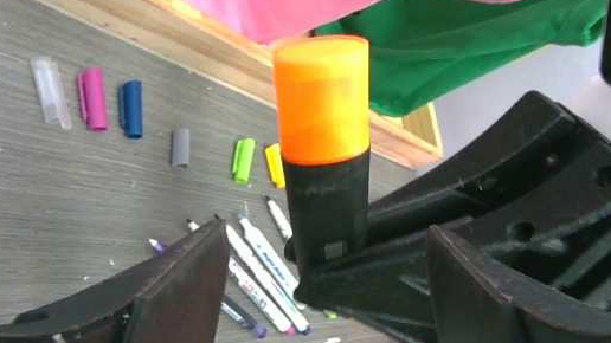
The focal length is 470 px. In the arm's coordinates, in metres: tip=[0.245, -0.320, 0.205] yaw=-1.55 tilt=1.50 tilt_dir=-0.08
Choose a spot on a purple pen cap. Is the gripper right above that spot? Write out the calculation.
Purple pen cap: pixel (91, 95)
Where the gripper would land: (320, 236)
Gap right in the image ≈ -0.019 m
Gap up in the image ≈ 0.139 m
Image right, in the arm's axes = (cos(yaw), sin(yaw)) = (cos(-1.55), sin(-1.55)) = (0.021, -1.000)
Image up, in the arm's axes = (-sin(yaw), cos(yaw)) = (1.000, 0.021)
Move = gap right * image right + gap up * image up = -0.019 * (0.021, -1.000) + 0.139 * (1.000, 0.021) = (0.139, 0.022) m
New position = tip + move = (0.245, -0.320) + (0.139, 0.022) = (0.384, -0.298) m
Distance to move = sqrt(0.139^2 + 0.022^2) = 0.141 m
Lined up (within 0.02 m)? 0.141 >= 0.02, so no
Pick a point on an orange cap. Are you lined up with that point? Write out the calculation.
Orange cap: pixel (321, 71)
Where the gripper would land: (320, 236)
Gap right in the image ≈ -0.042 m
Gap up in the image ≈ 0.022 m
Image right, in the arm's axes = (cos(yaw), sin(yaw)) = (cos(-1.55), sin(-1.55)) = (0.021, -1.000)
Image up, in the arm's axes = (-sin(yaw), cos(yaw)) = (1.000, 0.021)
Move = gap right * image right + gap up * image up = -0.042 * (0.021, -1.000) + 0.022 * (1.000, 0.021) = (0.021, 0.042) m
New position = tip + move = (0.245, -0.320) + (0.021, 0.042) = (0.266, -0.278) m
Distance to move = sqrt(0.021^2 + 0.042^2) = 0.047 m
Lined up (within 0.02 m)? 0.047 >= 0.02, so no
